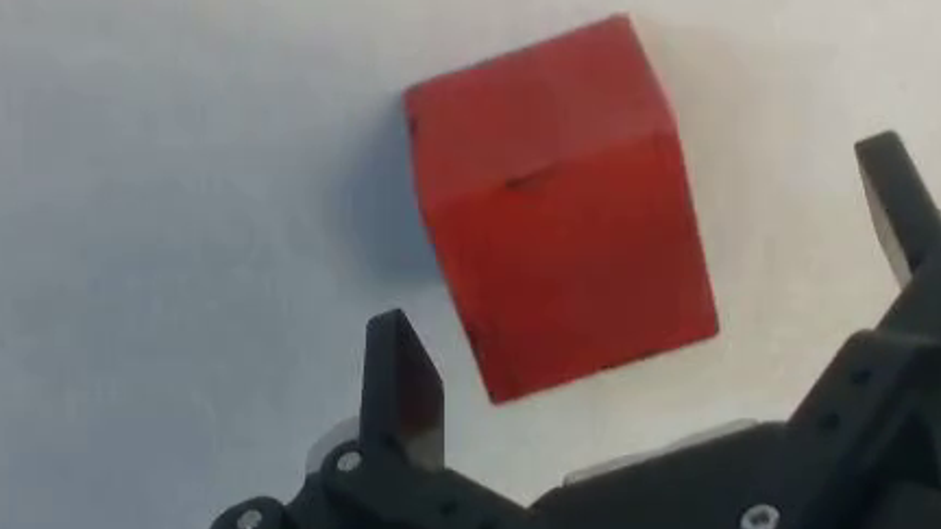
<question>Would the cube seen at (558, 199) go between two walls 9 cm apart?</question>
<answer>yes</answer>
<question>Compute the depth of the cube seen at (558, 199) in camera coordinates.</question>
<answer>23.9 cm.</answer>
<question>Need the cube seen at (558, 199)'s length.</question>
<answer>It comes to about 6.6 cm.</answer>
